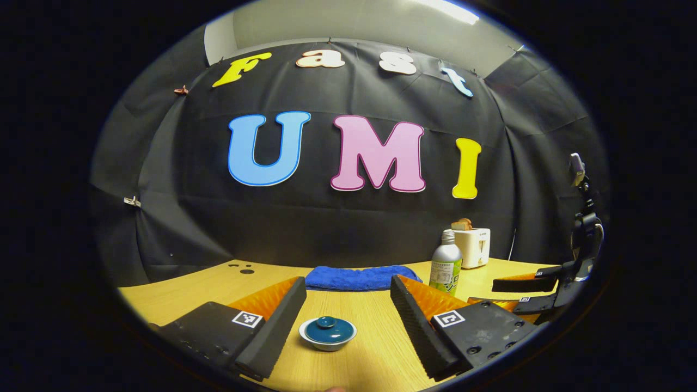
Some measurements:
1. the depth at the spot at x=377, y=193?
0.659m.
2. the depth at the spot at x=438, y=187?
0.694m.
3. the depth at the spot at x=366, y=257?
0.663m.
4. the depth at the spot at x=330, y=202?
0.635m.
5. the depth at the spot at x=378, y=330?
0.237m.
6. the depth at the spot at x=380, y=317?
0.291m.
